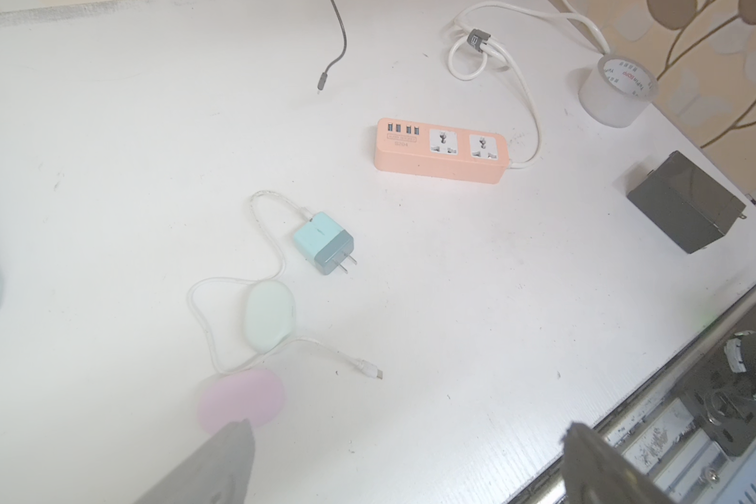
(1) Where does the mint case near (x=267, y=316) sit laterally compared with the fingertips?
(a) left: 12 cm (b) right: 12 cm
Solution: (a)
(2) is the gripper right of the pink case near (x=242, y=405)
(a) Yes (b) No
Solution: (a)
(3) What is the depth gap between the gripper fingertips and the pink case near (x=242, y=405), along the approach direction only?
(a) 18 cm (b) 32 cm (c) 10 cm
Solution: (c)
